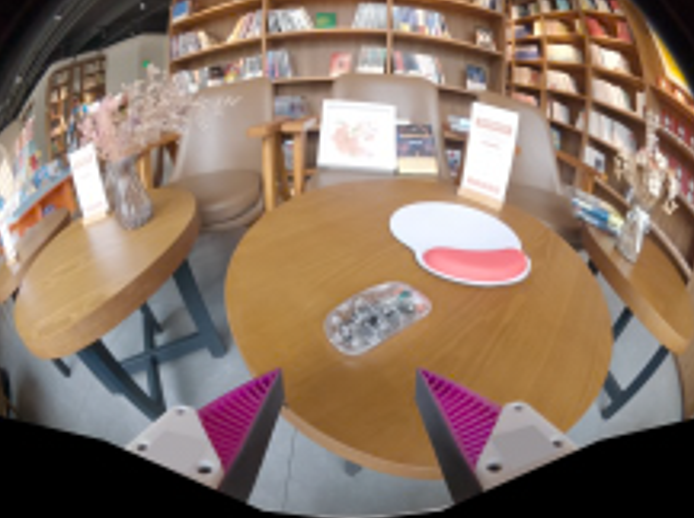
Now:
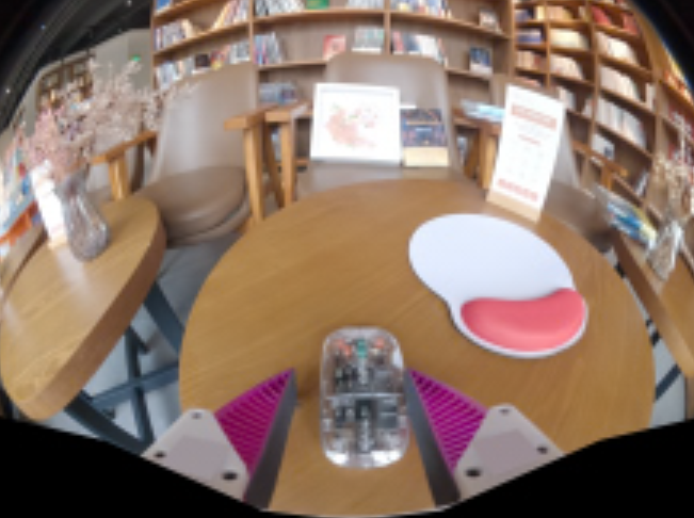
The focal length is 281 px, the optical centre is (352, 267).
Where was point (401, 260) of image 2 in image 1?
[383, 227]
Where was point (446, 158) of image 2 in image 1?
[434, 166]
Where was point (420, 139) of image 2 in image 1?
[412, 150]
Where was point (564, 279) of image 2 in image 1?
[513, 244]
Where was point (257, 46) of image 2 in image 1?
[269, 61]
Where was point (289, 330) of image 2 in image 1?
[305, 262]
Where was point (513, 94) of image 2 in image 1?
[477, 109]
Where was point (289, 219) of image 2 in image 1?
[300, 203]
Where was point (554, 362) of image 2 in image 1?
[496, 292]
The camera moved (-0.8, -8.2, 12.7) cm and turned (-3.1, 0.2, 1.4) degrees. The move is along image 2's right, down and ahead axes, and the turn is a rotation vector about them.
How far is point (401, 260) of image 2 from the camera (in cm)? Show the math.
Same point in image 1: (383, 227)
Lens distortion: small
With the camera's turn undone = (383, 227) rotated by (3.1, -0.2, -1.4) degrees = (381, 211)
Disparity in y = 211 - 260 = -49 px
Pixels from centre = 211 - 267 = -56 px
Depth = (focal length × move down - pixels from centre × move ahead) / disparity = (281 × (-8.2) - (-56) × 12.7) / (-49) = (-2304.2 - (-711.2)) / (-49) = -1593 / (-49) = 32.5 cm
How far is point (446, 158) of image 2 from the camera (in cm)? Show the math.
Same point in image 1: (434, 166)
Lens distortion: too large to triangulate
Depth by eye ≈ 85.2 cm
